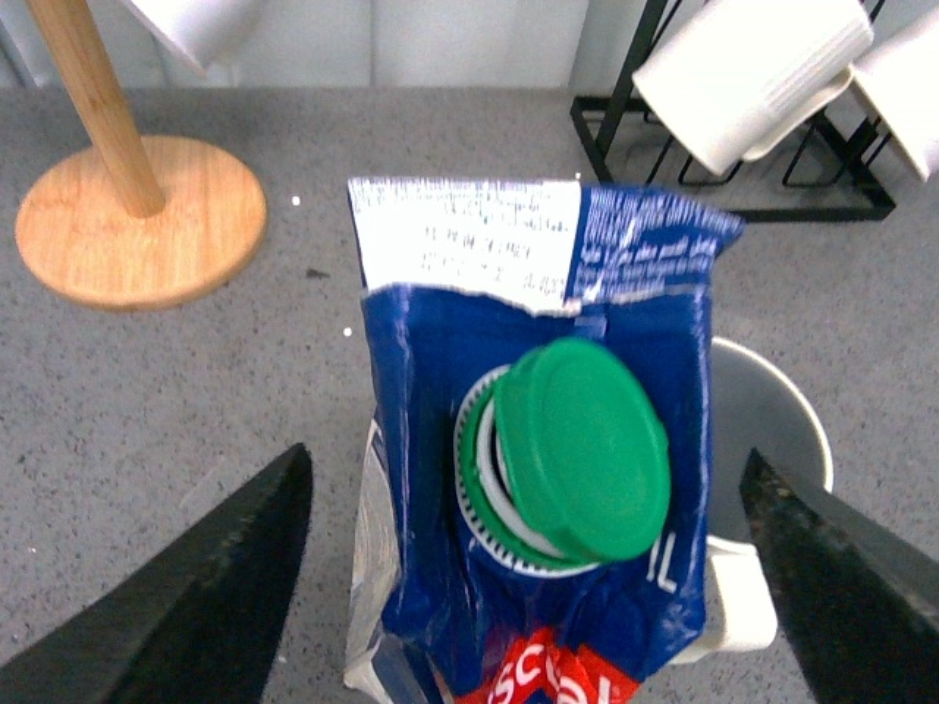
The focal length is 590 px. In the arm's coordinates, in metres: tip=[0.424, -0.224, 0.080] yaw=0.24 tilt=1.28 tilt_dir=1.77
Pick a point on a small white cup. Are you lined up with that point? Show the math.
Small white cup: at (895, 77)
Where the gripper would land if it went straight down: (527, 467)
Offset right in the image ≈ 0.243 m
Offset up in the image ≈ 0.298 m
Image right, in the arm's axes = (cos(yaw), sin(yaw)) = (cos(0.24), sin(0.24)) = (0.971, 0.238)
Image up, in the arm's axes = (-sin(yaw), cos(yaw)) = (-0.238, 0.971)
Move = offset right * image right + offset up * image up = 0.243 * (0.971, 0.238) + 0.298 * (-0.238, 0.971) = (0.165, 0.347) m
Target = tip + move = (0.424, -0.224) + (0.165, 0.347) = (0.589, 0.123) m
Distance to move = sqrt(0.165^2 + 0.347^2) = 0.384 m
Lined up (within 0.02 m)? 0.384 >= 0.02, so no
